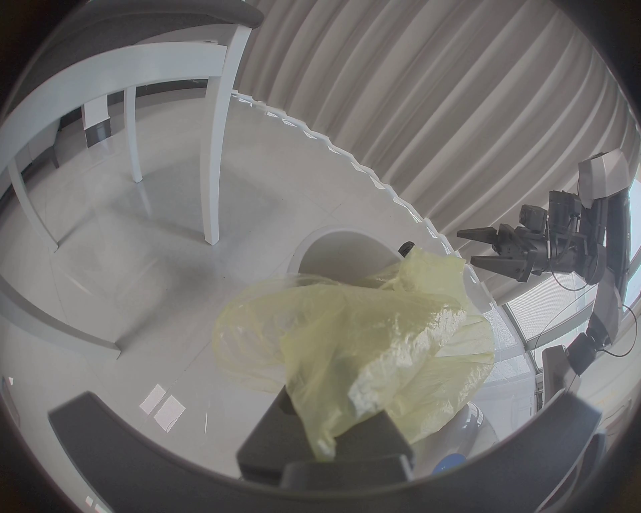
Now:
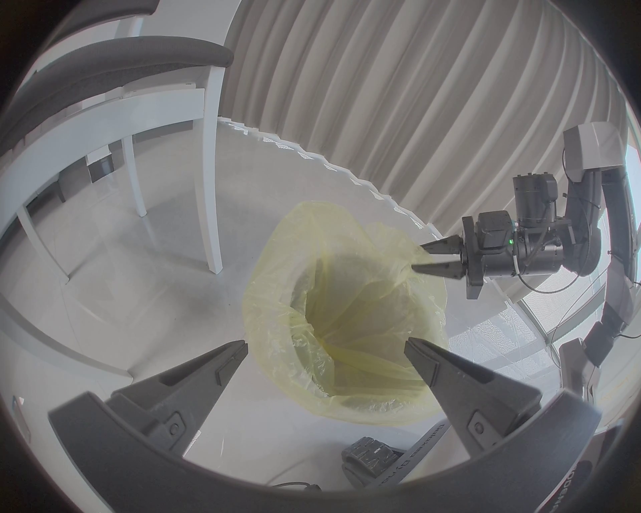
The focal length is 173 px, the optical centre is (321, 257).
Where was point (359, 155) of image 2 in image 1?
[363, 142]
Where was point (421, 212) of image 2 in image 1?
[420, 206]
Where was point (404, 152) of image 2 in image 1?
[410, 144]
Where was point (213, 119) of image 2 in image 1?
[230, 80]
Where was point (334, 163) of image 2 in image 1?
[337, 146]
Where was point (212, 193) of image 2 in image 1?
[218, 158]
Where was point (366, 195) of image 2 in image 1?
[366, 181]
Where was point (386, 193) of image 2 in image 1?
[387, 183]
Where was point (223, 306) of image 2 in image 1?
[217, 279]
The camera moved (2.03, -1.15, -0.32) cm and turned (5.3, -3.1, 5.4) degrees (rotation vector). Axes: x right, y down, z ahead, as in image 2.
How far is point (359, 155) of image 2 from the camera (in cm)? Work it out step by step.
In image 1: (363, 142)
Lens distortion: too large to triangulate
Depth by eye ≈ 112.4 cm
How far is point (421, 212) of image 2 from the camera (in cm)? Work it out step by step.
In image 1: (420, 206)
Lens distortion: too large to triangulate
Depth by eye ≈ 113.4 cm
